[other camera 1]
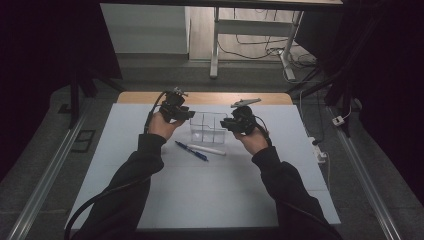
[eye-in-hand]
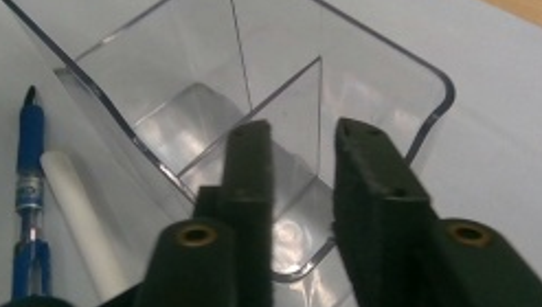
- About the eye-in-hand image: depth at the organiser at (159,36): 0.149m.
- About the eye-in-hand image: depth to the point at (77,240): 0.200m.
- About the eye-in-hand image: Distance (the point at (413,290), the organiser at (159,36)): 0.110m.
